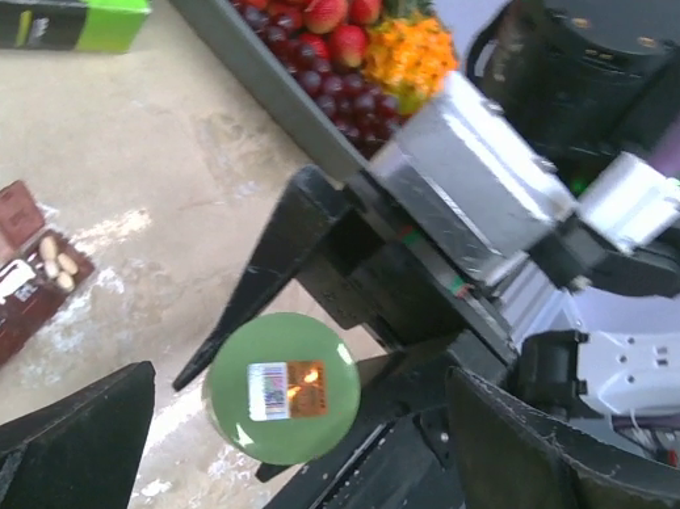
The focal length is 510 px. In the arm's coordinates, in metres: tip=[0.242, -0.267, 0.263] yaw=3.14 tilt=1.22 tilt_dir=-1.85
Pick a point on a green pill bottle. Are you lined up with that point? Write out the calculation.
Green pill bottle: at (281, 385)
Where the gripper would land if lowered straight down: (258, 381)
Gap right in the picture ≈ 0.007 m
Gap up in the picture ≈ -0.001 m
Picture right, in the arm's axes = (cos(yaw), sin(yaw)) = (cos(3.14), sin(3.14)) = (-1.000, 0.002)
Picture up, in the arm's axes = (-sin(yaw), cos(yaw)) = (-0.002, -1.000)
Move = gap right × picture right + gap up × picture up = 0.007 × (-1.000, 0.002) + (-0.001) × (-0.002, -1.000) = (-0.007, 0.001) m
Goal = tip + move = (0.242, -0.267) + (-0.007, 0.001) = (0.235, -0.266) m
Distance to move = √((-0.007)² + 0.001²) = 0.007 m
Lined up (within 0.02 m)? 0.007 < 0.02, so yes
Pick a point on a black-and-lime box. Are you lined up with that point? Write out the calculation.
Black-and-lime box: at (85, 11)
Where the gripper would land if lowered straight down: (258, 381)
Gap right in the picture ≈ -0.047 m
Gap up in the picture ≈ 0.253 m
Picture right, in the arm's axes = (cos(yaw), sin(yaw)) = (cos(3.14), sin(3.14)) = (-1.000, 0.002)
Picture up, in the arm's axes = (-sin(yaw), cos(yaw)) = (-0.002, -1.000)
Move = gap right × picture right + gap up × picture up = -0.047 × (-1.000, 0.002) + 0.253 × (-0.002, -1.000) = (0.046, -0.253) m
Goal = tip + move = (0.242, -0.267) + (0.046, -0.253) = (0.288, -0.520) m
Distance to move = √(0.046² + (-0.253)²) = 0.257 m
Lined up (within 0.02 m)? 0.257 ≥ 0.02, so no
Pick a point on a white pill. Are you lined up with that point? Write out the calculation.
White pill: at (68, 265)
Where the gripper would land if lowered straight down: (258, 381)
Gap right in the picture ≈ -0.028 m
Gap up in the picture ≈ 0.089 m
Picture right, in the arm's axes = (cos(yaw), sin(yaw)) = (cos(3.14), sin(3.14)) = (-1.000, 0.002)
Picture up, in the arm's axes = (-sin(yaw), cos(yaw)) = (-0.002, -1.000)
Move = gap right × picture right + gap up × picture up = -0.028 × (-1.000, 0.002) + 0.089 × (-0.002, -1.000) = (0.028, -0.089) m
Goal = tip + move = (0.242, -0.267) + (0.028, -0.089) = (0.270, -0.356) m
Distance to move = √(0.028² + (-0.089)²) = 0.093 m
Lined up (within 0.02 m)? 0.093 ≥ 0.02, so no
